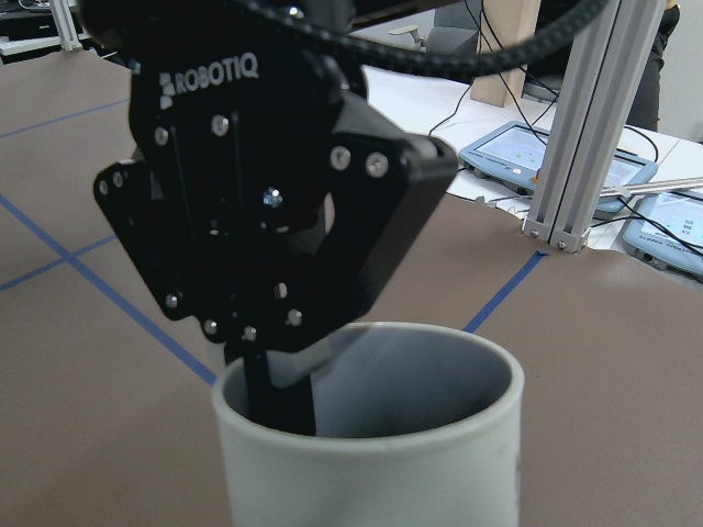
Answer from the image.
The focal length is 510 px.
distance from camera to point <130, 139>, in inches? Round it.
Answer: 32 inches.
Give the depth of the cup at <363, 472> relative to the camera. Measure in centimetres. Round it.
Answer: 13 centimetres.
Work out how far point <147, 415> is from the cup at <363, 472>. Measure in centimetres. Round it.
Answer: 33 centimetres.
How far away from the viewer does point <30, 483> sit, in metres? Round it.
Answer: 0.36 metres.
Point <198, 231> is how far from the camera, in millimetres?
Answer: 167 millimetres.
